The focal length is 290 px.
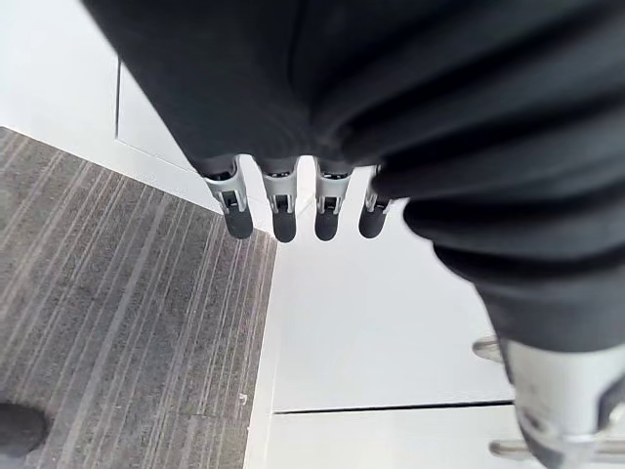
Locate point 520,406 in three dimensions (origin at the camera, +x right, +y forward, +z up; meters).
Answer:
(0.083, 0.120, -0.068)

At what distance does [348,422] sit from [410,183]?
33.4 centimetres

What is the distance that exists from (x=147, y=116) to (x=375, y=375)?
524 millimetres

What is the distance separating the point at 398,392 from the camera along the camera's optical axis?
0.916ft

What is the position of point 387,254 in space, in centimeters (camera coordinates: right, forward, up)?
(8.1, 35.1, -1.5)

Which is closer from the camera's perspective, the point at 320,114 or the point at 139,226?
the point at 320,114

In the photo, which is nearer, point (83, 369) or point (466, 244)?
point (466, 244)

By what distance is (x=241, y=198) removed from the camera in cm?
13.9

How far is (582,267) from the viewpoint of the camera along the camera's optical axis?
6.6 centimetres

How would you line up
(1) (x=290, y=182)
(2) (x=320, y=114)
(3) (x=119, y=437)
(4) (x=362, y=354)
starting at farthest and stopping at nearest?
(3) (x=119, y=437) → (4) (x=362, y=354) → (1) (x=290, y=182) → (2) (x=320, y=114)

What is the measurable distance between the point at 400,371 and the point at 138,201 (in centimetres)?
56.9

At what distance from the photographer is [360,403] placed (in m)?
0.320

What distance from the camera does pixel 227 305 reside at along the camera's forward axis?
0.596m

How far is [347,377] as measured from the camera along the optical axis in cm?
35.2

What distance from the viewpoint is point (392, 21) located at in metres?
0.049

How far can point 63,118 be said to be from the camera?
1.626ft

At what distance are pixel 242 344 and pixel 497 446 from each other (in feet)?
1.567

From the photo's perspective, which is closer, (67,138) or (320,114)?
(320,114)

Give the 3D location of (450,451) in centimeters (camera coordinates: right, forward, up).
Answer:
(10.0, 22.2, -15.9)

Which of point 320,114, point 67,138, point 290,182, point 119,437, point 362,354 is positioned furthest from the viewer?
point 67,138

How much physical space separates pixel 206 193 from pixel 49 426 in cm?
44.5

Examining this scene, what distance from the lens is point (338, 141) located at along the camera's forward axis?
0.079 meters

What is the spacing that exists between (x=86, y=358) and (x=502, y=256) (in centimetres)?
56.5
